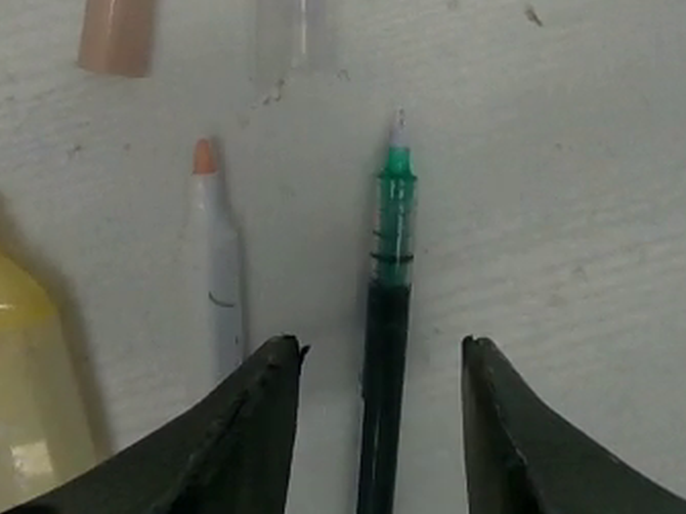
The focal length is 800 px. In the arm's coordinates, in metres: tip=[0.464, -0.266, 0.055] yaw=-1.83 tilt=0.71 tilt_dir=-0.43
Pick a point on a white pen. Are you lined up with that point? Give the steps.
White pen: pixel (213, 259)
Spot straight below the gripper: (377, 306)
Error right in the picture ~ -0.035 m
Error up in the picture ~ 0.011 m
Picture right, in the arm's axes = (cos(yaw), sin(yaw)) = (cos(-1.83), sin(-1.83)) = (-0.256, -0.967)
Picture up, in the arm's axes = (-sin(yaw), cos(yaw)) = (0.967, -0.256)
Move = error right * picture right + error up * picture up = -0.035 * (-0.256, -0.967) + 0.011 * (0.967, -0.256) = (0.020, 0.031) m
Target = tip + move = (0.464, -0.266) + (0.020, 0.031) = (0.484, -0.235) m
Distance to move = sqrt(0.020**2 + 0.031**2) = 0.037 m
Lined up (within 0.02 m)? 0.037 >= 0.02, so no
